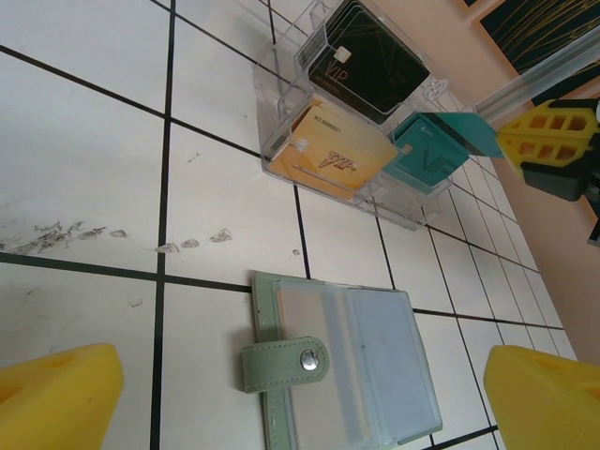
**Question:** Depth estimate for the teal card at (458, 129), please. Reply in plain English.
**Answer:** The teal card at (458, 129) sits about 0.295 metres away.

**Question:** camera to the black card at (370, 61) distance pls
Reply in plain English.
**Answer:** It's about 0.260 metres away.

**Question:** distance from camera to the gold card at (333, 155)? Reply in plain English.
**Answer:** 0.268 metres from the camera.

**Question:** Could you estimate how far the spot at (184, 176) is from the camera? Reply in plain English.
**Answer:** I'd say 0.209 metres.

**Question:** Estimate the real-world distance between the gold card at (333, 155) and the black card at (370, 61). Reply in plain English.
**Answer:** roughly 0.070 metres

